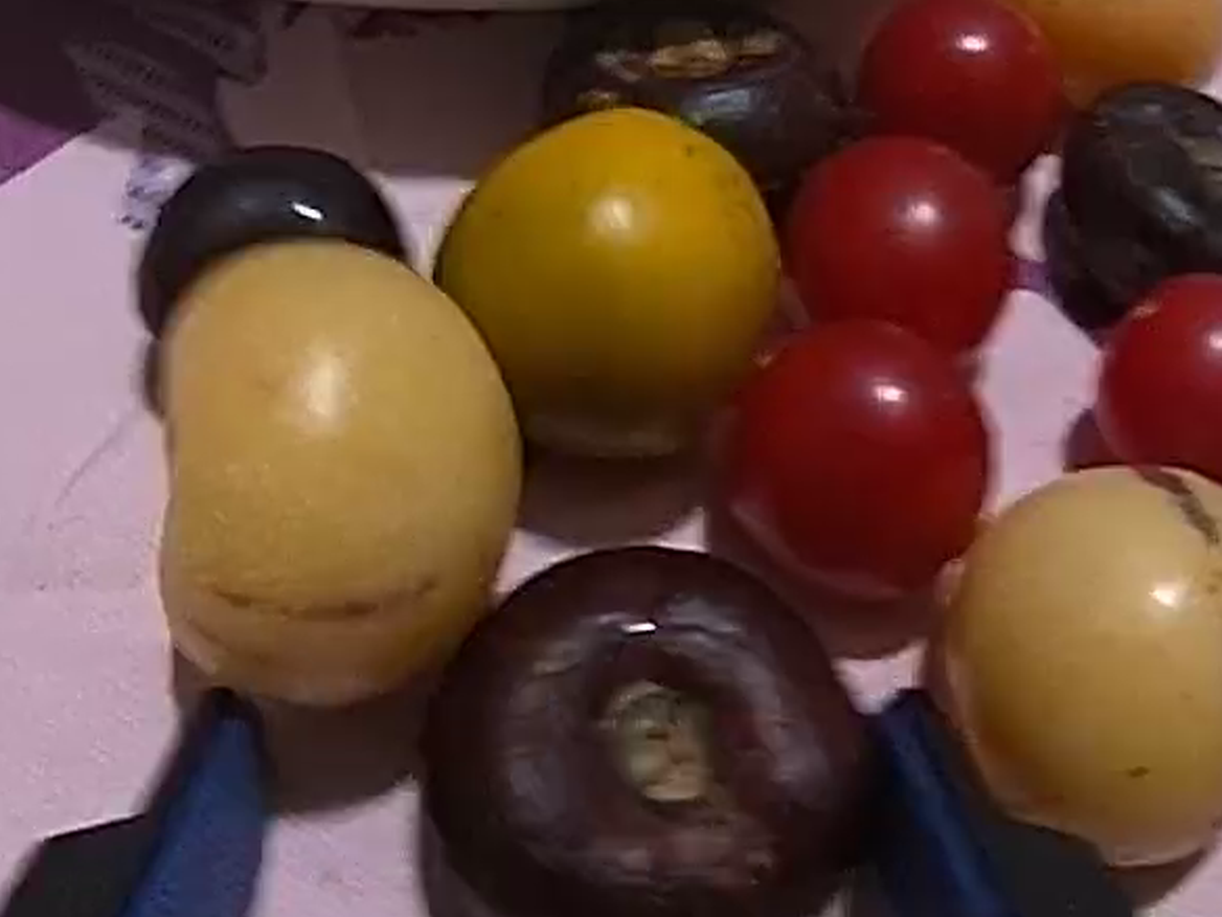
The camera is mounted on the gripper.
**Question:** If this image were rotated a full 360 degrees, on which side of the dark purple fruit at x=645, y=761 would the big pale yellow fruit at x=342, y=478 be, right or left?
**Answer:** Left

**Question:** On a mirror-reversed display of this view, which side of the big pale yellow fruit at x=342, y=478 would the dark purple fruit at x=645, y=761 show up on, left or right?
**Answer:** Left

